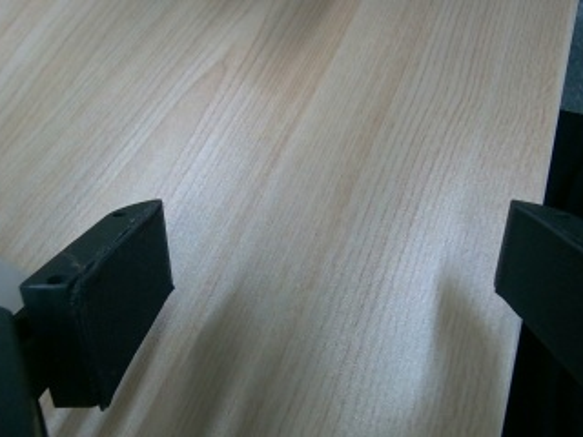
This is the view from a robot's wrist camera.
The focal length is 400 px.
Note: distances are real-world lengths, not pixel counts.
The distance from the spot at pixel (421, 75) to the spot at pixel (148, 257) is 120 mm.
In this photo, of the spot at pixel (31, 357) and the spot at pixel (421, 75), the one closer to the camera is the spot at pixel (31, 357).
The spot at pixel (418, 368) has a depth from the camera of 107 mm.
As for the spot at pixel (450, 155) and the spot at pixel (148, 257), the farther away is the spot at pixel (450, 155).
The z-distance from the camera to the spot at pixel (485, 314) is 112 mm.
From where the picture was taken, the spot at pixel (456, 323) is about 111 mm away.
The spot at pixel (456, 323) and the spot at pixel (485, 314) are 9 mm apart.
